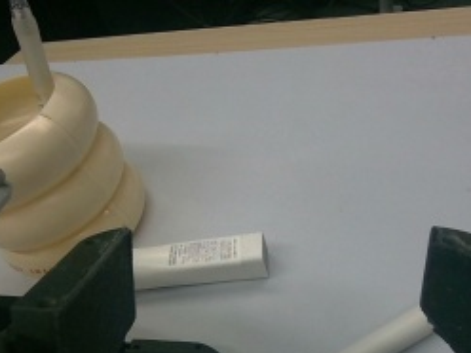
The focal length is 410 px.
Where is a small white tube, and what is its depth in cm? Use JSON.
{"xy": [200, 260], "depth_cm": 22.1}
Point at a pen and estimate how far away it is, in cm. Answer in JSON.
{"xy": [23, 23], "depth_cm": 20.7}
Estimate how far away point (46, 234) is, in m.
0.23
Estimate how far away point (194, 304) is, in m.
0.23
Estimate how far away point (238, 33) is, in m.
0.48
